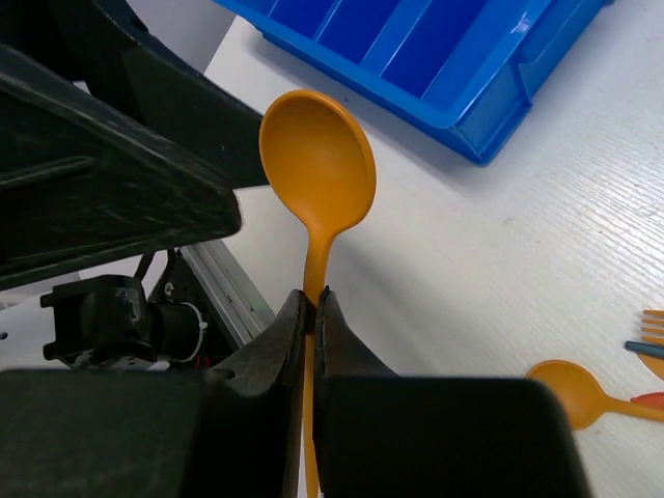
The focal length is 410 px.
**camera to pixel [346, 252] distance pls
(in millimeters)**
367mm

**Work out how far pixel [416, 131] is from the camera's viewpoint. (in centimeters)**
34.4cm

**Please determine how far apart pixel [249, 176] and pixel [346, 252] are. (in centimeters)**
22.7cm

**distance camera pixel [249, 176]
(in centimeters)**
14.5cm

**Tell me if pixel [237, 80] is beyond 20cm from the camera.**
yes

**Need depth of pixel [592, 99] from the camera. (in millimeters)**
270mm

